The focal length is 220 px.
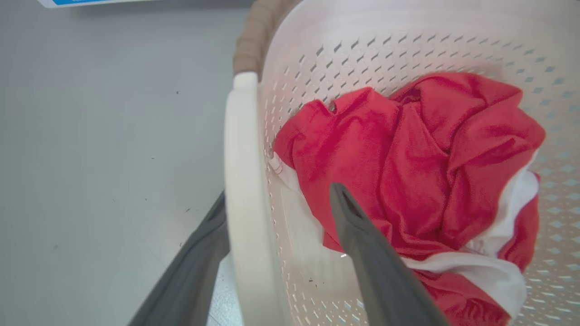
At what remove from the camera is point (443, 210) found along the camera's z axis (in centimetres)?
17.8

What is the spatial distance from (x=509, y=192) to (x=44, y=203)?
1.213ft

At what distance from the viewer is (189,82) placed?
0.219m

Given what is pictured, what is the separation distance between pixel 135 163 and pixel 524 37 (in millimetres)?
334

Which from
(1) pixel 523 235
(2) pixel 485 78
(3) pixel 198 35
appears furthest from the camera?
(3) pixel 198 35

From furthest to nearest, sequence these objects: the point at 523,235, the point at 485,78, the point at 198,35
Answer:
1. the point at 198,35
2. the point at 485,78
3. the point at 523,235

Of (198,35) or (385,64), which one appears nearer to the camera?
(385,64)

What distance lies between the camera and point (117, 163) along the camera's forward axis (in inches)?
7.89

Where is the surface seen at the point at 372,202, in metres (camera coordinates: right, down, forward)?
(0.073, 0.025, 0.195)

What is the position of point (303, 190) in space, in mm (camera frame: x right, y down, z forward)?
(13, 16, 199)

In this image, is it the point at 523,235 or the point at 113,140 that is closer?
the point at 523,235

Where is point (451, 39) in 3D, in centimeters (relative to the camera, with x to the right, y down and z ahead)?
(12.5, -10.3, 16.3)

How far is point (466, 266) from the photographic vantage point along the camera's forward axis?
14.5cm

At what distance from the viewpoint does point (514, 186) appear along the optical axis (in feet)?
0.475

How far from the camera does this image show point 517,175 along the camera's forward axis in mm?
146

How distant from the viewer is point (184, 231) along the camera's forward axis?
205 millimetres

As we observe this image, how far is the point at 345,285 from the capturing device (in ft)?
0.638

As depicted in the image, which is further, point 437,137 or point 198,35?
point 198,35

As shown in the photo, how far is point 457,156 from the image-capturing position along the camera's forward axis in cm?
17.2

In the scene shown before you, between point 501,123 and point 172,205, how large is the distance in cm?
28.2

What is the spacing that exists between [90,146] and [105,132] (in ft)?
0.058

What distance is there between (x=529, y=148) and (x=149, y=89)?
1.054ft

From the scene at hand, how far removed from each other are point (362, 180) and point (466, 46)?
13.4 centimetres
